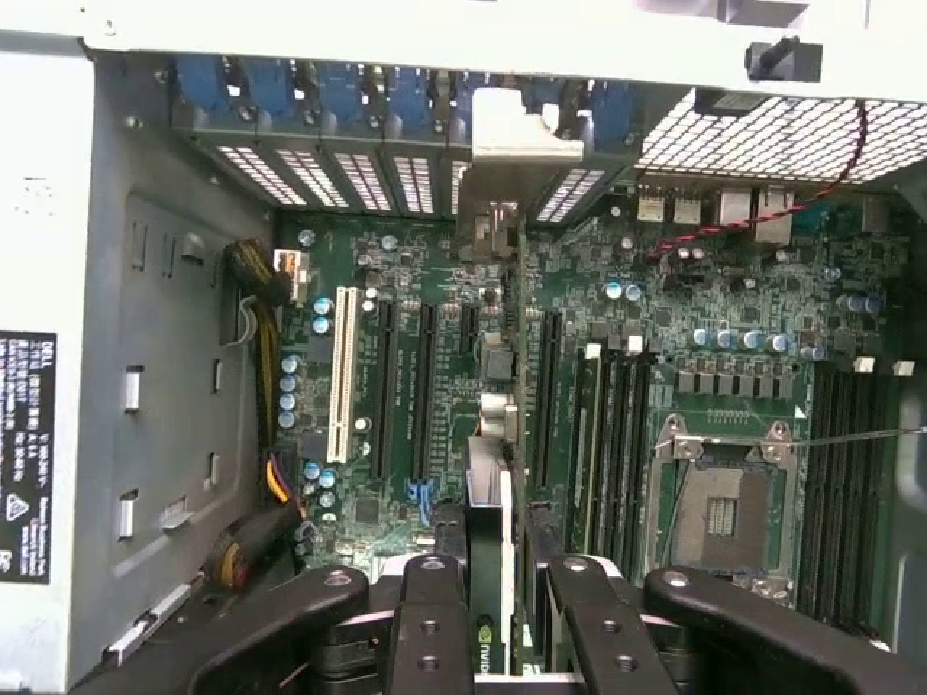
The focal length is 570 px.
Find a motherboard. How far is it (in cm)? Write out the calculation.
Pixel: (684, 362)
Edge pixels: (281, 369), (887, 411)
Span in the image = √((887 − 281)² + (411 − 369)²) = 607 px
Actual span ≈ 30.7 cm
Distance from the camera = focal length × actual span / span in the image = 570 × 30.7 / 607 = 28.8 cm
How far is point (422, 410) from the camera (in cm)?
28.3
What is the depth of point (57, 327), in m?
0.142
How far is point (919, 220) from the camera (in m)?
0.287
